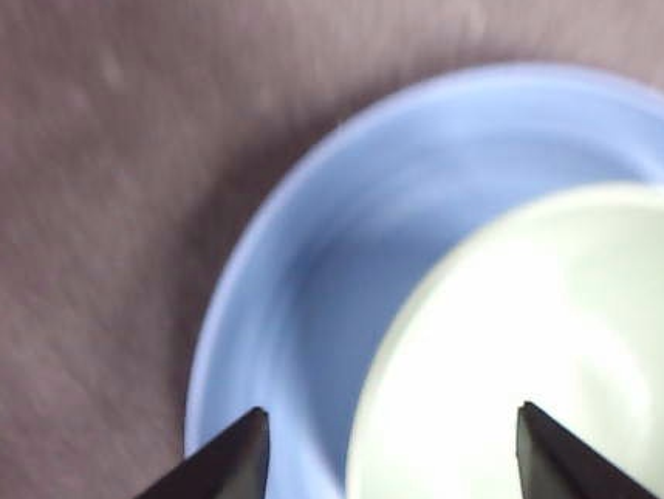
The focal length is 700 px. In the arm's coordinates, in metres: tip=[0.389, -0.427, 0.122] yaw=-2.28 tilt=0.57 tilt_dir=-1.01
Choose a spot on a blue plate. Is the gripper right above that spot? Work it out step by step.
Blue plate: at (291, 335)
Spot straight below the gripper: (371, 418)
Gap right in the image ≈ -0.017 m
Gap up in the image ≈ 0.021 m
Image right, in the arm's axes = (cos(yaw), sin(yaw)) = (cos(-2.28), sin(-2.28)) = (-0.651, -0.759)
Image up, in the arm's axes = (-sin(yaw), cos(yaw)) = (0.759, -0.651)
Move = gap right × image right + gap up × image up = -0.017 × (-0.651, -0.759) + 0.021 × (0.759, -0.651) = (0.027, -0.001) m
Goal = tip + move = (0.389, -0.427) + (0.027, -0.001) = (0.416, -0.428) m
Distance to move = √(0.027² + (-0.001)²) = 0.027 m
Lined up (within 0.02 m)? 0.027 ≥ 0.02, so no
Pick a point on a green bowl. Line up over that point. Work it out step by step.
Green bowl: at (618, 394)
Spot straight below the gripper: (371, 418)
Gap right in the image ≈ 0.085 m
Gap up in the image ≈ 0.005 m
Image right, in the arm's axes = (cos(yaw), sin(yaw)) = (cos(-2.28), sin(-2.28)) = (-0.651, -0.759)
Image up, in the arm's axes = (-sin(yaw), cos(yaw)) = (0.759, -0.651)
Move = gap right × image right + gap up × image up = 0.085 × (-0.651, -0.759) + 0.005 × (0.759, -0.651) = (-0.052, -0.068) m
Goal = tip + move = (0.389, -0.427) + (-0.052, -0.068) = (0.337, -0.495) m
Distance to move = √((-0.052)² + (-0.068)²) = 0.086 m
Lined up before the move (within 0.02 m)? 0.086 ≥ 0.02, so no
